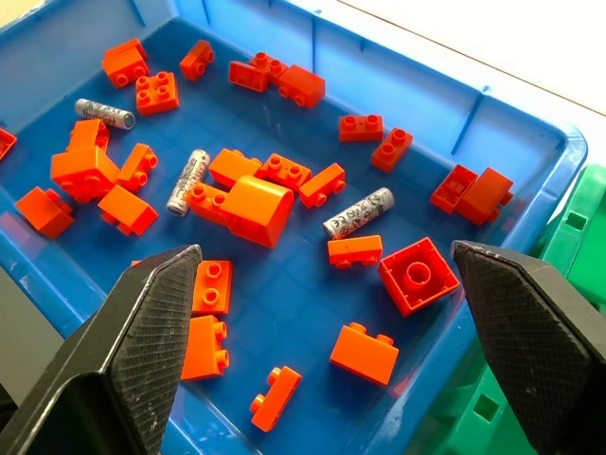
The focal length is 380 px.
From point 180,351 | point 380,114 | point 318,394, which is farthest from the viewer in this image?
point 380,114

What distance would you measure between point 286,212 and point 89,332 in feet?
0.565

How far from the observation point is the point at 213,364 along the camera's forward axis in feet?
0.615

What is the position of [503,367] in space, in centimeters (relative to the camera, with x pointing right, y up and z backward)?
(4.3, -3.0, -7.9)

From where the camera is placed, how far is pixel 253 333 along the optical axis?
20.6 cm

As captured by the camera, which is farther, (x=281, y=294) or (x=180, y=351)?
(x=281, y=294)

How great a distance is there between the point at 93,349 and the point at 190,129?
0.791 ft

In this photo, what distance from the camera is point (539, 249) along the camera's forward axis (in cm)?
16.8

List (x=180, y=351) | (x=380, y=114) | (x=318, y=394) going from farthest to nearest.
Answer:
(x=380, y=114)
(x=318, y=394)
(x=180, y=351)

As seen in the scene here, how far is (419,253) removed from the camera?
0.671 ft

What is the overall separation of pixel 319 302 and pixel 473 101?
0.462 feet

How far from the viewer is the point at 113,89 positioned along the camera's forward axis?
0.985 feet

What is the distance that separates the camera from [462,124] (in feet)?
0.723

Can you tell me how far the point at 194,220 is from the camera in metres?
0.240

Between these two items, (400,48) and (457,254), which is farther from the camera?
(400,48)

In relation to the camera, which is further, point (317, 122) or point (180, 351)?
point (317, 122)

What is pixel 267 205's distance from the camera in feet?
0.692

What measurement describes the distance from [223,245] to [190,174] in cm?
5.3

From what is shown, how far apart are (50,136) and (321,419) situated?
0.276 m

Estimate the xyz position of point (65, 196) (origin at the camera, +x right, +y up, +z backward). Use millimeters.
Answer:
(-159, 21, -252)

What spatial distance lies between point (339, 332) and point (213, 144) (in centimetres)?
15.8

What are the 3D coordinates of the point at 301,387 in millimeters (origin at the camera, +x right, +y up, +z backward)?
(2, -83, -192)

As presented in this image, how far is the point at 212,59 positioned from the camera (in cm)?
30.5
